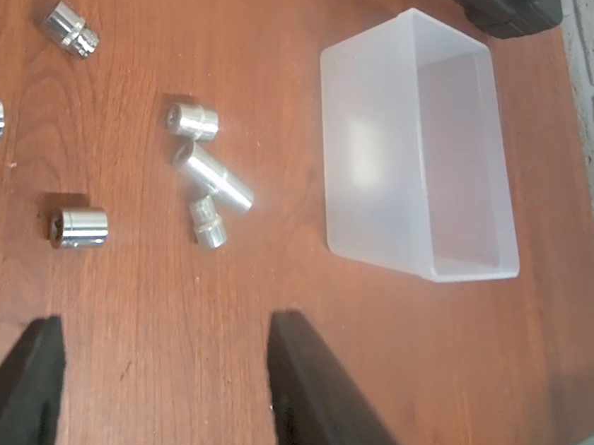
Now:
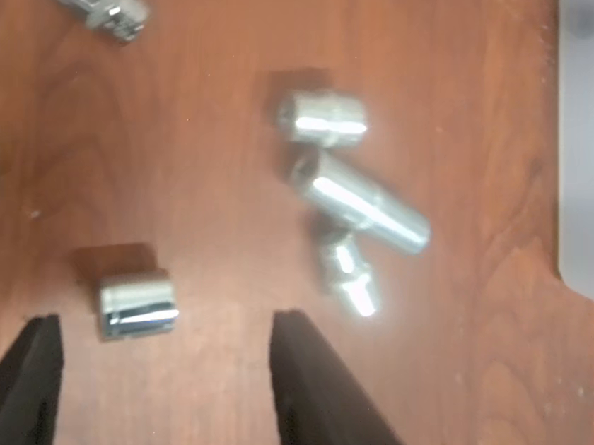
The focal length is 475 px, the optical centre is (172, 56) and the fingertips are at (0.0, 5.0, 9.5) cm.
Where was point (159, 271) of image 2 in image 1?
[96, 208]
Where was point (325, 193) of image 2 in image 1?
[195, 168]
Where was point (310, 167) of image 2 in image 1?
[186, 152]
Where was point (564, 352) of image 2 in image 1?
[333, 300]
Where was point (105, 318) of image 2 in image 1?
[58, 235]
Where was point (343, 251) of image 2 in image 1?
[204, 206]
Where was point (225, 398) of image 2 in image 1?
[130, 309]
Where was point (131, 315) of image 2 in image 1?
[78, 230]
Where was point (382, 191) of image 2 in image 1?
[227, 171]
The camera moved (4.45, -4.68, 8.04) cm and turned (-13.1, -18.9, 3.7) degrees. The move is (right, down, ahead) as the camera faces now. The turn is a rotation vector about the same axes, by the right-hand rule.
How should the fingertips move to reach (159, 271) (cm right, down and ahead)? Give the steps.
Match in image 1: (96, 208)
Lens distortion: small
With the camera's turn undone = (96, 208) rotated by (13.1, 18.9, -3.7) degrees = (261, 94)
Shift in y = 94 - 271 = -177 px
Pixels from centre = 94 - 56 = 38 px
Depth = (focal length · move down - pixels from centre · move ahead) / shift = (475 · (-4.68) - 38 · 8.04) / (-177) = (-2223 - 305.52) / (-177) = -2528.52 / (-177) = 14.3 cm
Right of the camera ≈ -0.4 cm
Down from the camera ≈ 6.0 cm
Offset = (right, down, depth) - fingertips = (-0.4, 6.0, 14.3) - (0.0, 5.0, 9.5) = (-0.4, 1.0, 4.8) cm
Between the fingers? no
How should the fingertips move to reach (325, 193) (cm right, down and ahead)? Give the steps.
Match in image 1: (195, 168)
Lens distortion: small
With the camera's turn undone = (195, 168) rotated by (13.1, 18.9, -3.7) degrees = (363, 54)
Shift in y = 54 - 193 = -139 px
Pixels from centre = 54 - 56 = -2 px
Depth = (focal length · move down - pixels from centre · move ahead) / shift = (475 · (-4.68) - (-2) · 8.04) / (-139) = (-2223 - (-16.08)) / (-139) = -2206.92 / (-139) = 15.9 cm
Right of the camera ≈ 5.1 cm
Down from the camera ≈ 4.3 cm
Offset = (right, down, depth) - fingertips = (5.1, 4.3, 15.9) - (0.0, 5.0, 9.5) = (5.1, -0.7, 6.4) cm
Between the fingers? no
